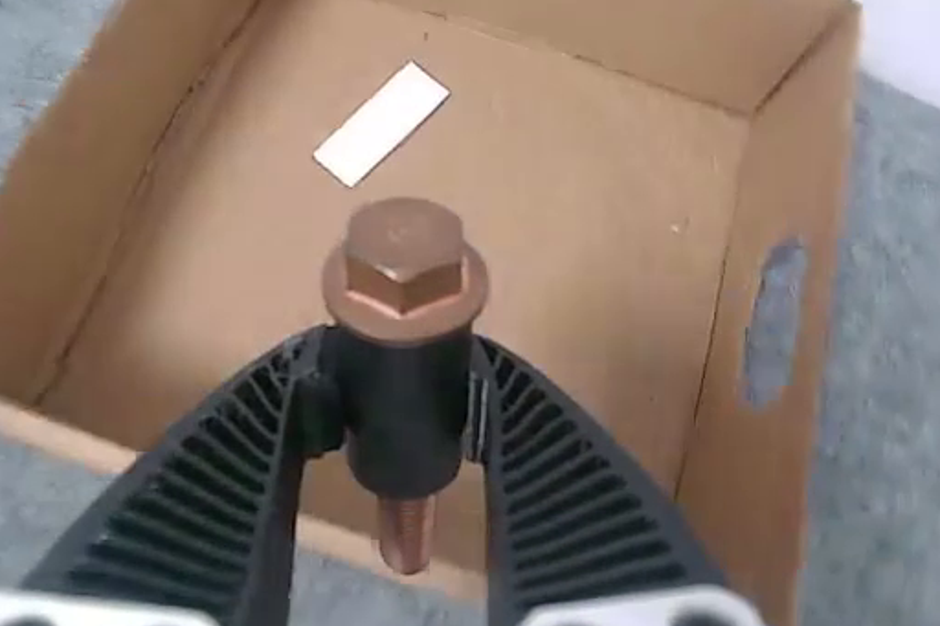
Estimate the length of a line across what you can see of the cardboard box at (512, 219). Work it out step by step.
Physical size ≈ 19.8 cm
Opposite edges: (48, 108), (826, 295)
Size in the image = √((826 - 48)² + (295 - 108)²) = 800 px
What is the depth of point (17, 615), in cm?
7.1
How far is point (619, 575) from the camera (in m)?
0.083
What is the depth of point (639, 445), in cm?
24.7
